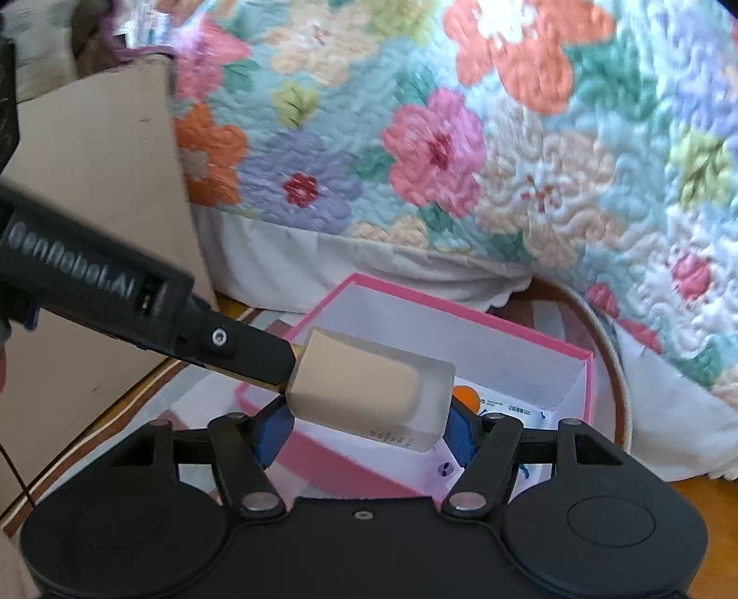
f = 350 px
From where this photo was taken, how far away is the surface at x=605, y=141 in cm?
20.1 cm
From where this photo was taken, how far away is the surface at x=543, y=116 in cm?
22.5 cm
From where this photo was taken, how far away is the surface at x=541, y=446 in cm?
7.7 cm
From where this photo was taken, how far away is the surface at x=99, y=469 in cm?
5.2 cm
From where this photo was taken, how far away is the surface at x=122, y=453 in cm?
6.1 cm
